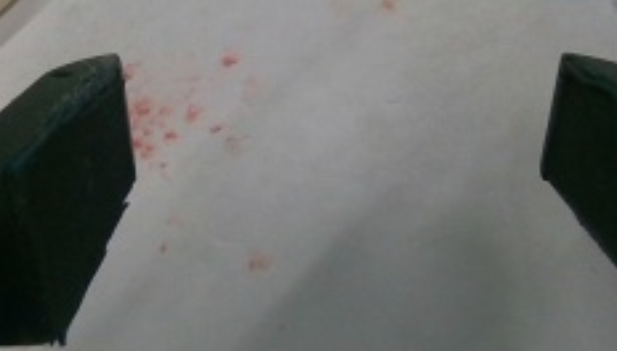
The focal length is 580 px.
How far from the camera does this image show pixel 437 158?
12.9 centimetres

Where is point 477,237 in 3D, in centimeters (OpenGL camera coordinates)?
(3.5, -1.3, -12.0)

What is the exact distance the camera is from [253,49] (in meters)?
0.16

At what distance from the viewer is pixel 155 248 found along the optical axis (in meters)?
0.14

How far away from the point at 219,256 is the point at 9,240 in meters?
0.07

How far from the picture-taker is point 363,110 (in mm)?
139

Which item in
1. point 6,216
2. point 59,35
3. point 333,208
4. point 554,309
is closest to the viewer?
point 6,216

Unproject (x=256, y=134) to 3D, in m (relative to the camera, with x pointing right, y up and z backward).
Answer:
(-0.013, 0.011, -0.144)

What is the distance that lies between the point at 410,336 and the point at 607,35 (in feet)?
0.27

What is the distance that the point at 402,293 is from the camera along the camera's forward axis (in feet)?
0.39

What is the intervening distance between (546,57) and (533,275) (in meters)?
0.05

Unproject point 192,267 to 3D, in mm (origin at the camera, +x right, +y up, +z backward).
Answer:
(-26, -21, -134)

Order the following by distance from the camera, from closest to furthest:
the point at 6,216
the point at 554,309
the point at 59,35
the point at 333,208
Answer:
1. the point at 6,216
2. the point at 554,309
3. the point at 333,208
4. the point at 59,35

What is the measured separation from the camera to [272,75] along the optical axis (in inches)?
5.92

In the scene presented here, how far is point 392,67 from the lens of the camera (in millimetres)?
141

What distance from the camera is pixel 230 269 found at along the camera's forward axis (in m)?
0.13

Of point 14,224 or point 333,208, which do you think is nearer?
point 14,224

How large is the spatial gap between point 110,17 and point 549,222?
139 mm

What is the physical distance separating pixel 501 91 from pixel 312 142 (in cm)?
4.5

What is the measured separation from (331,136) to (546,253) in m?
0.05

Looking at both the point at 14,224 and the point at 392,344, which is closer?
the point at 14,224

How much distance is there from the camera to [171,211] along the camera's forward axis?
142 millimetres

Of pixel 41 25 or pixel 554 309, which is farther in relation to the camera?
pixel 41 25
